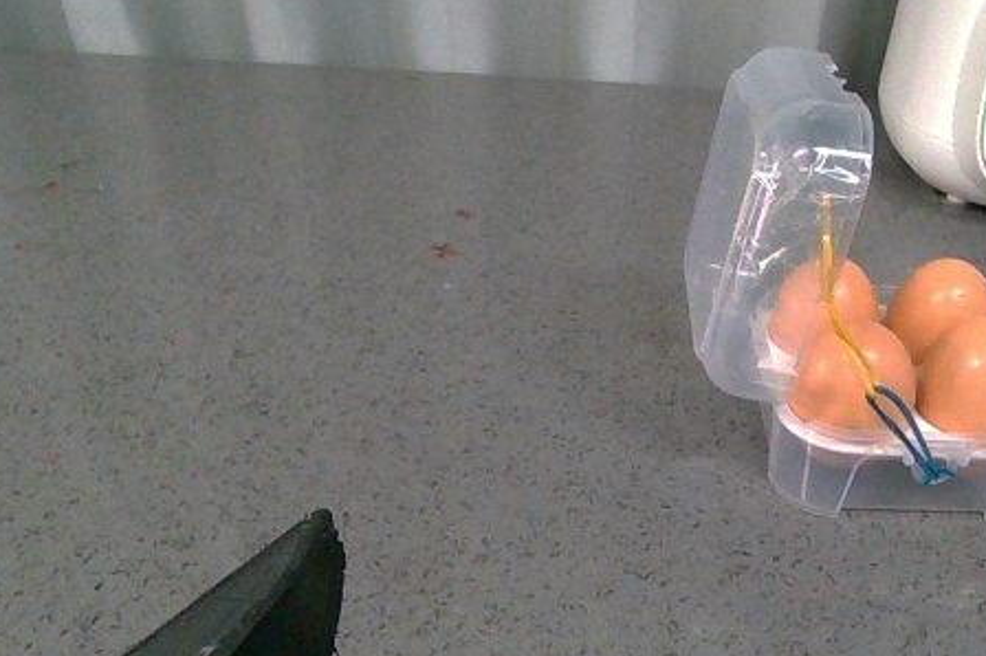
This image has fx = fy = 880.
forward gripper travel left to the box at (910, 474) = 16 cm
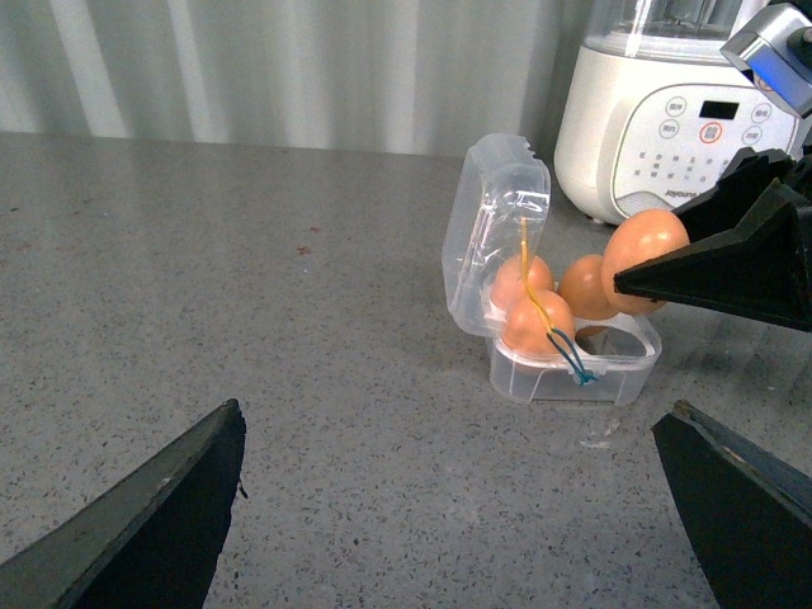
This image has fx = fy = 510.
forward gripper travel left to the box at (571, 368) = 16 cm
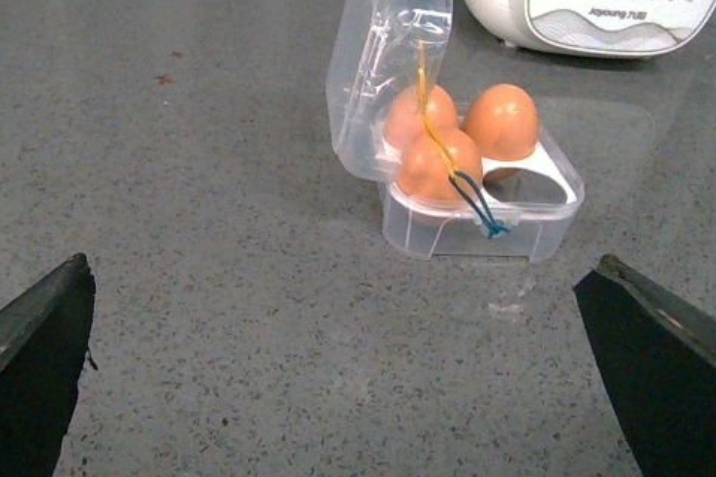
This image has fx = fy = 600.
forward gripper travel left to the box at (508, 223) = 16 cm
